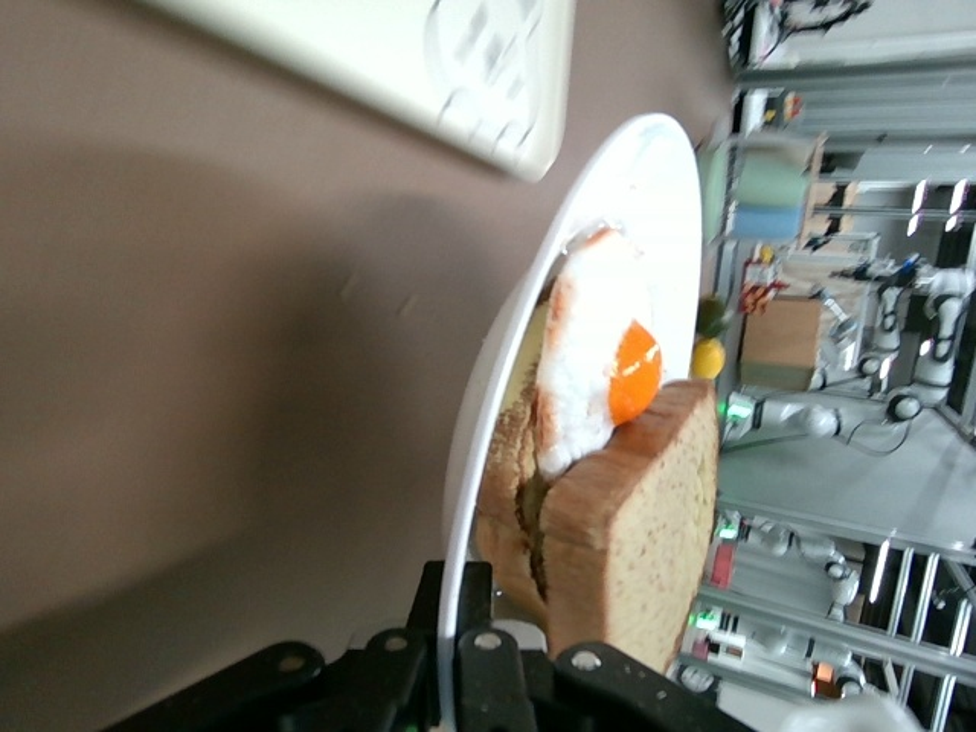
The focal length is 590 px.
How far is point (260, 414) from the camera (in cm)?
19.0
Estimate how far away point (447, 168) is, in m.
0.272
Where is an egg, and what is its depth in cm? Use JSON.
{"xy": [601, 366], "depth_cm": 17.2}
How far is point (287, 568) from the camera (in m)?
0.209
